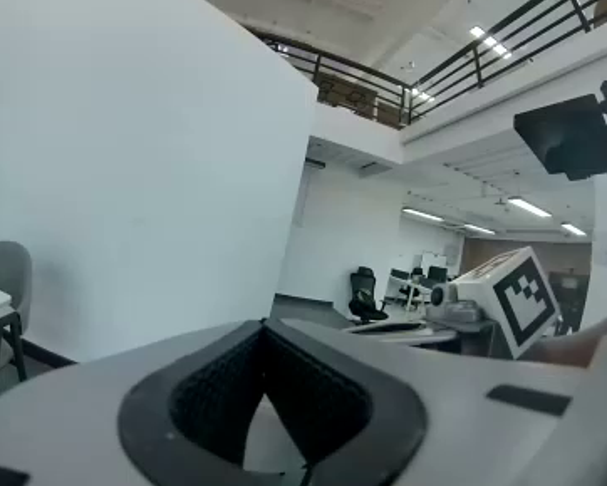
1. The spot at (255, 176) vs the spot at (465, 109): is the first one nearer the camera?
yes
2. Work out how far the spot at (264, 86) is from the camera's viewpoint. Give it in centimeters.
Roughly 124 cm.
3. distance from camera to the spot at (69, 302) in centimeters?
104 cm or so.
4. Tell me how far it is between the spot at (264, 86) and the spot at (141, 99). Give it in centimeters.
My estimate is 70 cm.
